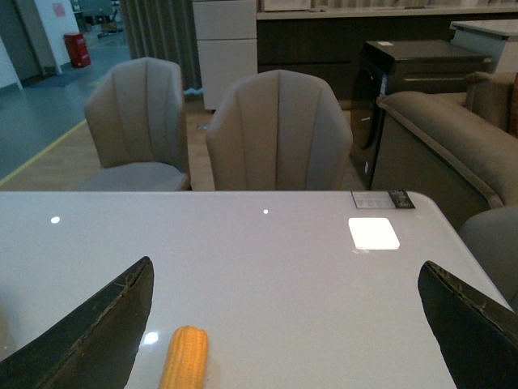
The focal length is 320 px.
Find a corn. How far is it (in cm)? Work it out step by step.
Pixel: (184, 356)
Edges: (167, 355), (206, 363)
Apparent span = √((206 - 167)² + (363 - 355)²) = 40 px
True span ≈ 5.0 cm
Distance from the camera = focal length · true span / apparent span = 320 · 5.0 / 40 = 40.0 cm
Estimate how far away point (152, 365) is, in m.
0.422
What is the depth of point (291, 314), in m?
0.510
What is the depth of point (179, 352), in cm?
38.9
